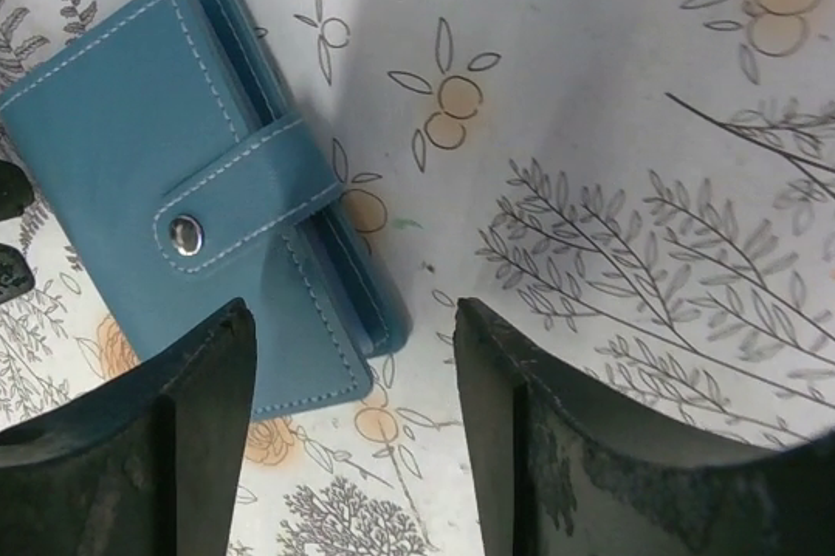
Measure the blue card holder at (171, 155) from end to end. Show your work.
Physical size: about 10.3 cm
Endpoints: (100, 24), (310, 408)
Size in pixels = sqrt((310 - 100)^2 + (408 - 24)^2) = 438 px
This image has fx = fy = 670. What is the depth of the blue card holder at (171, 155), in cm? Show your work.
Depth = focal length * physical size / size in pixels = 670 * 10.3 / 438 = 15.8 cm
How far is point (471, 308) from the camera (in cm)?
13.5
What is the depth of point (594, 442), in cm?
7.0
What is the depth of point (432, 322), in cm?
16.3
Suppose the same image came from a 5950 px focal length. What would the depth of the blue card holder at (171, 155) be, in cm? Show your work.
Depth = focal length * physical size / size in pixels = 5950 * 10.3 / 438 = 139.9 cm
